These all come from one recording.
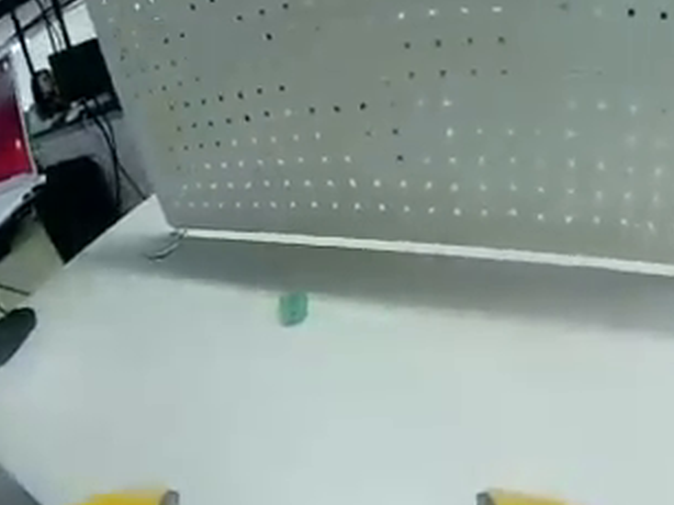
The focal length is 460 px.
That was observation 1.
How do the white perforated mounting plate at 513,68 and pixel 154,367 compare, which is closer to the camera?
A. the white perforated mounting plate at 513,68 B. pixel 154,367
A
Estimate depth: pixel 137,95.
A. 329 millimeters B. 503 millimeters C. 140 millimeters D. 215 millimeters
B
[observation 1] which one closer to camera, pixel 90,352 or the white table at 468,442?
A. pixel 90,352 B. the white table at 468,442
B
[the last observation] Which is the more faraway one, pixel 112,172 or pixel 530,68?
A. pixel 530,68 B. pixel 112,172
B
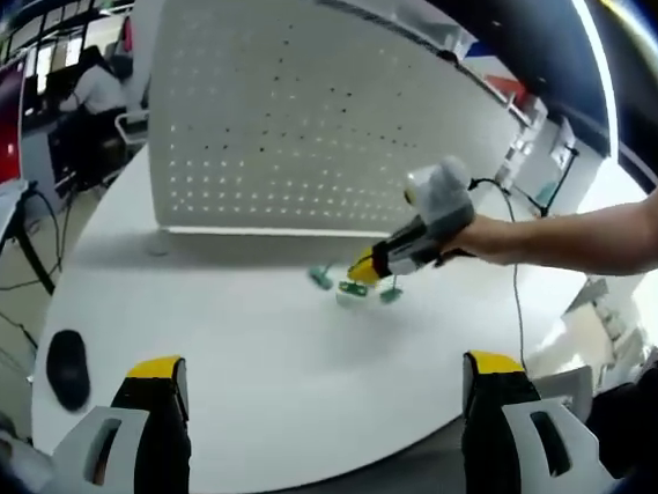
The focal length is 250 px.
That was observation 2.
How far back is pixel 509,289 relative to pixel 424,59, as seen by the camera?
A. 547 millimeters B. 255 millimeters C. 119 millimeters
B
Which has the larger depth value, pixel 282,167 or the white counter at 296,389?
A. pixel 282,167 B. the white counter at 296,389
A
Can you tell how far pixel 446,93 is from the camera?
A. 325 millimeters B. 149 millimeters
A
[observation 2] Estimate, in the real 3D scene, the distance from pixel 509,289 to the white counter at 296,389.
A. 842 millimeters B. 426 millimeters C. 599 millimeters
C
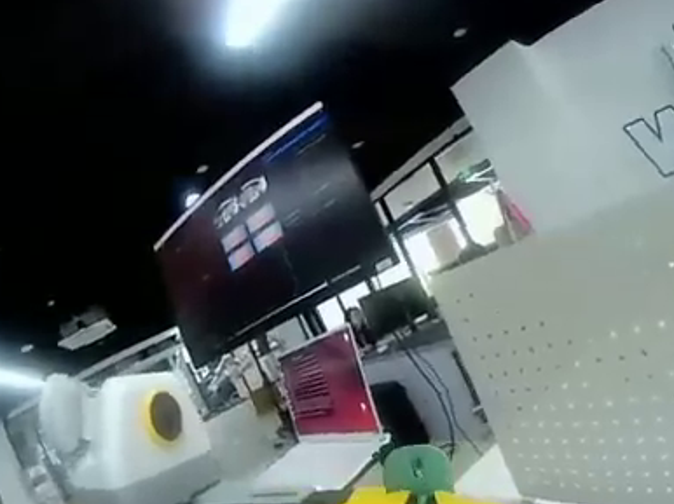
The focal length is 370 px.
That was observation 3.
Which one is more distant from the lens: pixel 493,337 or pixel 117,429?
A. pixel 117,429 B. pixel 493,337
B
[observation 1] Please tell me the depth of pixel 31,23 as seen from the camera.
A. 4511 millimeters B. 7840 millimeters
A
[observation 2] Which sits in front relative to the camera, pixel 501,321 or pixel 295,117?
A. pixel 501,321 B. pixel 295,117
B
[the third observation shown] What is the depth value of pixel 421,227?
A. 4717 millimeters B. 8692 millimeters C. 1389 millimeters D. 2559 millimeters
A
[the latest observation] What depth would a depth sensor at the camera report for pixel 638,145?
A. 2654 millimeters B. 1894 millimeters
B
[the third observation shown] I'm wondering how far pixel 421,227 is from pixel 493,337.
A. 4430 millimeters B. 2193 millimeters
A
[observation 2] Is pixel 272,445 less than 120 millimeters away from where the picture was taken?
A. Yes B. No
B
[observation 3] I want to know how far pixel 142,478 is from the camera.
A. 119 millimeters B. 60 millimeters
A
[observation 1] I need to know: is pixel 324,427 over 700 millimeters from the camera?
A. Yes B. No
B
